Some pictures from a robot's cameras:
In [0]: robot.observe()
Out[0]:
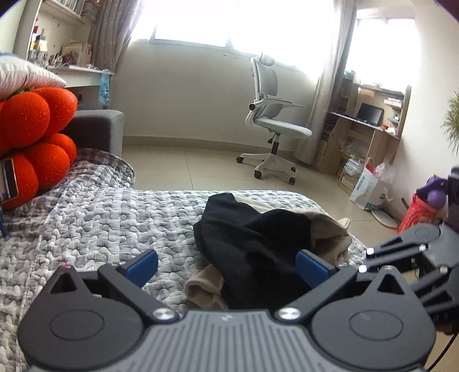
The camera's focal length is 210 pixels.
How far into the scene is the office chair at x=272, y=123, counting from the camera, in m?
1.60 meters.
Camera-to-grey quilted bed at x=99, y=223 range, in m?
0.30 meters.
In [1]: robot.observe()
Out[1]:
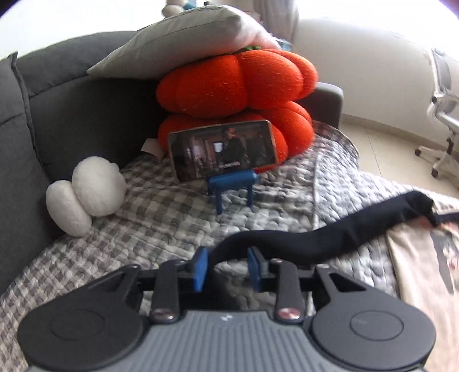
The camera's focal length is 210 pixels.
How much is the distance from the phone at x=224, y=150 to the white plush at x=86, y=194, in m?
0.23 meters.
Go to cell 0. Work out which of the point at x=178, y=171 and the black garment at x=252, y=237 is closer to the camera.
The black garment at x=252, y=237.
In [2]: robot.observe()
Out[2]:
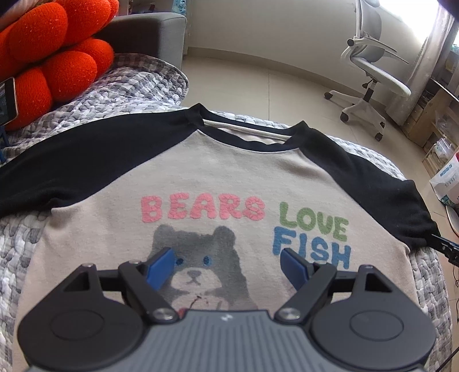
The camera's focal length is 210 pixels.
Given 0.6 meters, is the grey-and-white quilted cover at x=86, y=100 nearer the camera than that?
Yes.
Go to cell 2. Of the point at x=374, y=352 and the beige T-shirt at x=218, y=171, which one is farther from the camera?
The beige T-shirt at x=218, y=171.
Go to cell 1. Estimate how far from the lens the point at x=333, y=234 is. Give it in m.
0.25 meters.
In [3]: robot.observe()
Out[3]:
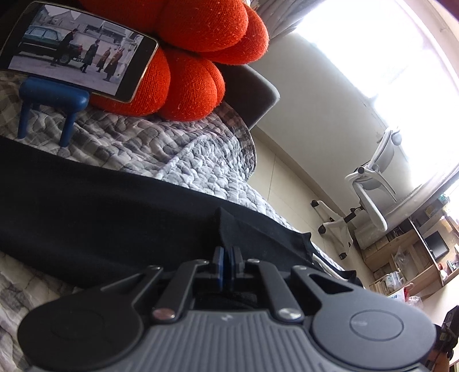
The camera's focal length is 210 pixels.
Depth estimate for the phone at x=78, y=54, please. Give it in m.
0.13 meters.
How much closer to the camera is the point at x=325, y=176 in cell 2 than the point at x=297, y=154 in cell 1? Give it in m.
0.19 meters.
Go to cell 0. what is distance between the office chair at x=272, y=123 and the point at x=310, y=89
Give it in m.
1.06 meters.
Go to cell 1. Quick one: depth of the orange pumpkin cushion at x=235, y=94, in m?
0.33 meters.
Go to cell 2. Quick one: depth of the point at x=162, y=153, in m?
0.22 meters.
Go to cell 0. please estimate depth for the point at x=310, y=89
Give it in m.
2.12 meters.
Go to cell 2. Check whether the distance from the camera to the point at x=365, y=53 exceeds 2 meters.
No.
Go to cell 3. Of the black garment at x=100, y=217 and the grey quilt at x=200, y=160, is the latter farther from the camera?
Yes.
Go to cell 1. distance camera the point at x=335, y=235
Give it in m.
0.25 meters.
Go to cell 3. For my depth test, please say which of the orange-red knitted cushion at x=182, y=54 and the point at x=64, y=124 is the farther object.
The orange-red knitted cushion at x=182, y=54.
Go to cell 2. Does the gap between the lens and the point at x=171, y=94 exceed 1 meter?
No.
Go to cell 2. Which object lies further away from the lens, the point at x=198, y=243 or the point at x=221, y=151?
The point at x=221, y=151.
